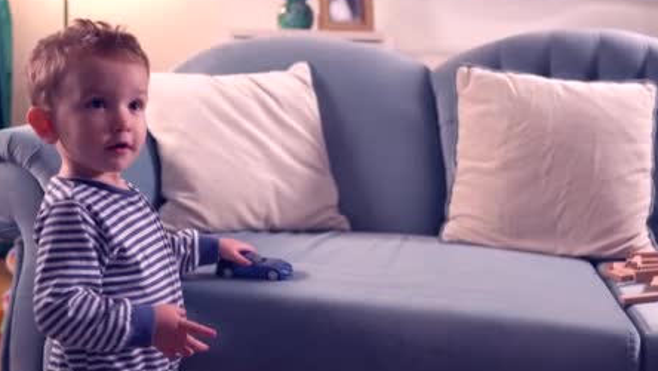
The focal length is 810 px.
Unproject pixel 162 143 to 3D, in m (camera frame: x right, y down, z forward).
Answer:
(-0.38, -0.10, 1.83)

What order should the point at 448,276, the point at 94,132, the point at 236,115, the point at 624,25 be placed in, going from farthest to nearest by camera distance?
1. the point at 624,25
2. the point at 236,115
3. the point at 448,276
4. the point at 94,132

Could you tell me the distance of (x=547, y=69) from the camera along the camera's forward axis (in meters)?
2.12

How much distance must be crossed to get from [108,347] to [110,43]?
16.8 inches

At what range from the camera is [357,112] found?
209cm

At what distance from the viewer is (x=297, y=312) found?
144cm

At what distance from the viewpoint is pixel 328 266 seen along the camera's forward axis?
1635mm

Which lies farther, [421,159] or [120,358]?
[421,159]

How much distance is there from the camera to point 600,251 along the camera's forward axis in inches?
72.1

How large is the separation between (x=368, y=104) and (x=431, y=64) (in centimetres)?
102

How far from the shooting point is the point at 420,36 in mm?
3101

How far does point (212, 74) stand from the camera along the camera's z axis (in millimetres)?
2159

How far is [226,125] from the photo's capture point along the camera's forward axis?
1.89 metres

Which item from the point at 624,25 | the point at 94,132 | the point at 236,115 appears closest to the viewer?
the point at 94,132

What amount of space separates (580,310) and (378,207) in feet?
2.34

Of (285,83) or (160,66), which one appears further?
(160,66)

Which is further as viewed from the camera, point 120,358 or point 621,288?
point 621,288

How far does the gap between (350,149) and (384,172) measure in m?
0.11

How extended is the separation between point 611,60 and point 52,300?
156 cm

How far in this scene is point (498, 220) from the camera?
1856 millimetres

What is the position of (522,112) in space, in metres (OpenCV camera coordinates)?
(0.45, -0.17, 1.89)

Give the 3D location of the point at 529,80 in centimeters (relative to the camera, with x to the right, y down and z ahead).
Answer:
(48, -25, 194)

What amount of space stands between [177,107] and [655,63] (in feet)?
3.95
